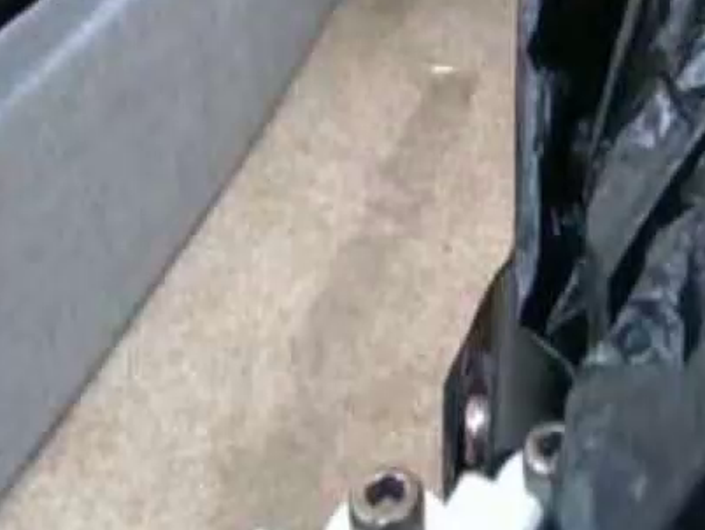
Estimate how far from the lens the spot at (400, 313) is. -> In camera coordinates, the spot at (400, 313) has a depth of 65.2 centimeters.
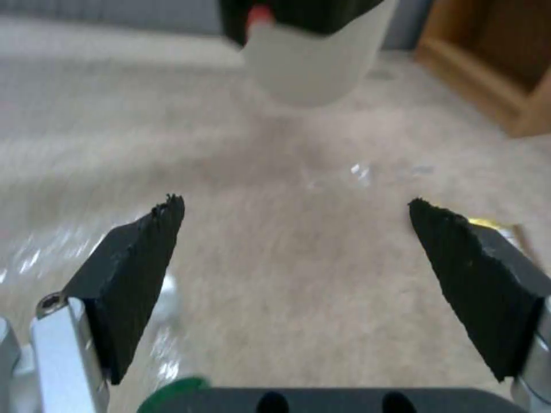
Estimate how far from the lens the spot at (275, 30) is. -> In camera coordinates, the spot at (275, 30) has a depth of 22.4 centimeters.
